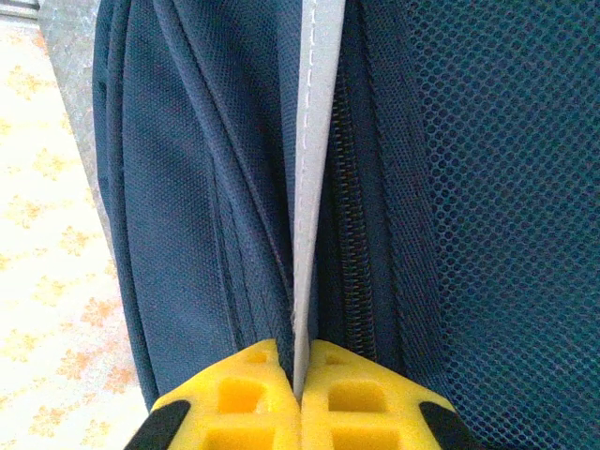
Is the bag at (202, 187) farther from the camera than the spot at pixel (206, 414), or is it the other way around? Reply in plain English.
Between the bag at (202, 187) and the spot at pixel (206, 414), the object deeper in the scene is the bag at (202, 187).

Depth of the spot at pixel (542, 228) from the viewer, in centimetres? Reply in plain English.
The range from the camera to the spot at pixel (542, 228) is 8.9 centimetres.

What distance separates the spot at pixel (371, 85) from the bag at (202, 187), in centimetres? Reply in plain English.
The vector from the spot at pixel (371, 85) to the bag at (202, 187) has a length of 6.2 centimetres.

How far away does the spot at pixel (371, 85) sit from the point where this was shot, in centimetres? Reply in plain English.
The camera sees the spot at pixel (371, 85) at a depth of 9.6 centimetres.

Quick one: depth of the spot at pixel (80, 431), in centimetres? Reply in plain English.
The camera is separated from the spot at pixel (80, 431) by 65.7 centimetres.

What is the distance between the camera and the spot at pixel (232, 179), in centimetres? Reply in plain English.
The spot at pixel (232, 179) is at a depth of 8.9 centimetres.

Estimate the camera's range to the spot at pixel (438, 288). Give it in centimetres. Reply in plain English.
Seen from the camera, the spot at pixel (438, 288) lies at a depth of 9.8 centimetres.

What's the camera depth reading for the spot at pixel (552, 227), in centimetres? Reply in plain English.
The spot at pixel (552, 227) has a depth from the camera of 8.8 centimetres.

